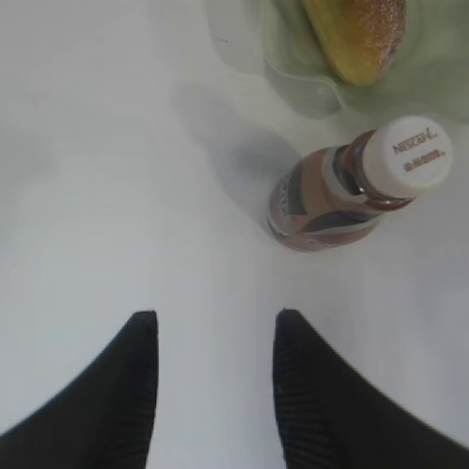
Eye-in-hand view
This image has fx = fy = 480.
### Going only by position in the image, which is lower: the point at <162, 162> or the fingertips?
the fingertips

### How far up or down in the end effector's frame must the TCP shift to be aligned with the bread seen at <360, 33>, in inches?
up by 2.8 inches

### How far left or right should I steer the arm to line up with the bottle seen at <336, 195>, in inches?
right by 2.4 inches

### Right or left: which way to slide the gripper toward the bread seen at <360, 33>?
right

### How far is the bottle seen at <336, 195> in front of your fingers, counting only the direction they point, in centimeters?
about 12.7 centimeters

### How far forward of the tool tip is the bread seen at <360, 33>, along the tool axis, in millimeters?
about 241 millimeters

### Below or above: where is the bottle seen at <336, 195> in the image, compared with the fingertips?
above

